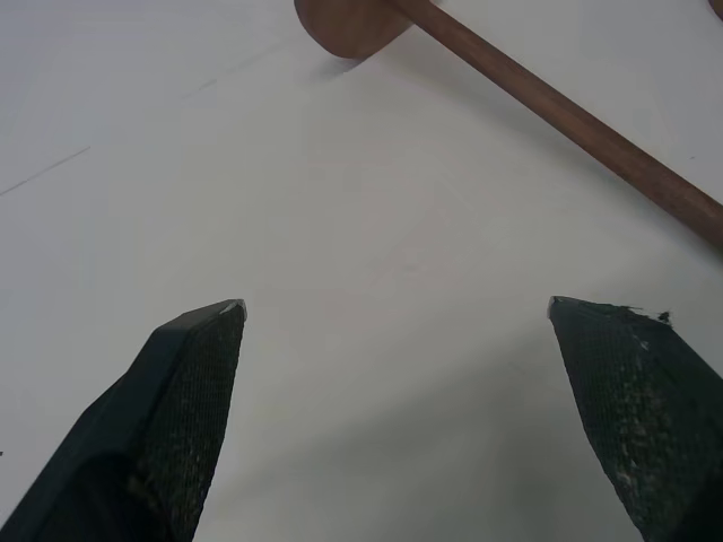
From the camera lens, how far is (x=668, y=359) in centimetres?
6.7

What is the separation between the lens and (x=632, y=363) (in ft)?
0.238

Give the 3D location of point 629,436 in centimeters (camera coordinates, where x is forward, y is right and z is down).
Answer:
(7.3, 4.5, 2.7)

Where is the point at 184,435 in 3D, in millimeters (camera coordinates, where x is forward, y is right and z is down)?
(69, -27, 25)

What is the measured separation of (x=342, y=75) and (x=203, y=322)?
231 millimetres

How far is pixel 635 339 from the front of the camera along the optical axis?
7.2 centimetres

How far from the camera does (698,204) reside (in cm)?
15.7

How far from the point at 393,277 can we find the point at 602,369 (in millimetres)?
109

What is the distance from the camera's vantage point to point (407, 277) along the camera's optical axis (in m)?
0.183

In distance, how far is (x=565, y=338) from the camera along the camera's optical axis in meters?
0.098

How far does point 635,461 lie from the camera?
0.071m

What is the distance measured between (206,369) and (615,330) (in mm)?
72

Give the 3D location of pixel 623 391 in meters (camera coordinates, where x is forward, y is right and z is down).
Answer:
(0.075, 0.044, 0.020)

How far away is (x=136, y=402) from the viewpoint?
0.061 metres

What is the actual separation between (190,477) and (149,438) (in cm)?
1.6

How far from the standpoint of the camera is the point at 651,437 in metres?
0.068

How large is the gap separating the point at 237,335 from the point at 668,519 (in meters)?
0.083
